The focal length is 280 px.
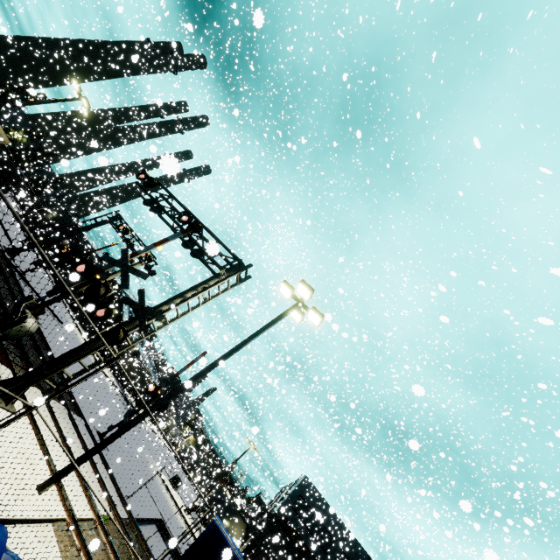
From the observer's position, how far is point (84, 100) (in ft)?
70.3

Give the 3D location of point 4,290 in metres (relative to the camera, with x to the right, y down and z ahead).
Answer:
(-15.85, 0.58, 16.12)

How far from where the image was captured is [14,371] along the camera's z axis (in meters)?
9.75

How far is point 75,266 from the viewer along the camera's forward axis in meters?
9.41

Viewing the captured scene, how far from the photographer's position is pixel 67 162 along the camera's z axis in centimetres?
696

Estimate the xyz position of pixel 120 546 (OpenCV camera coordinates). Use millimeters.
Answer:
(-5783, 9649, 10141)

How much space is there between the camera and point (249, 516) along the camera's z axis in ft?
255

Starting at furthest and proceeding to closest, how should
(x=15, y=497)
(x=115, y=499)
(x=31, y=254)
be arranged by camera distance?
(x=31, y=254), (x=115, y=499), (x=15, y=497)

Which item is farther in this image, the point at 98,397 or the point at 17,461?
the point at 98,397

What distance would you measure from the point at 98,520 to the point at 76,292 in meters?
7.59

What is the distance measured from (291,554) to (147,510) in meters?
32.3

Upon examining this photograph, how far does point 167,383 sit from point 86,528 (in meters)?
9.75

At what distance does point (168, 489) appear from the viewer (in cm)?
3081

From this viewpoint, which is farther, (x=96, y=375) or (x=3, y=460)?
(x=96, y=375)

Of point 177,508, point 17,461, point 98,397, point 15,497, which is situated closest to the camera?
point 15,497

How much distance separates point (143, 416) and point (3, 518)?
128 inches

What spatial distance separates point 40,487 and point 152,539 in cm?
1324

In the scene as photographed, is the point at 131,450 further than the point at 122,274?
Yes

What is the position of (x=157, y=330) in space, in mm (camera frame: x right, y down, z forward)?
(-4610, 1887, 10500)

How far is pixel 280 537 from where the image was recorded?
38.1 meters

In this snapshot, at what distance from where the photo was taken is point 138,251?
10523 mm

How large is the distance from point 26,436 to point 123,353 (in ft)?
157

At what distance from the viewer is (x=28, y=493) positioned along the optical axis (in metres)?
6.72
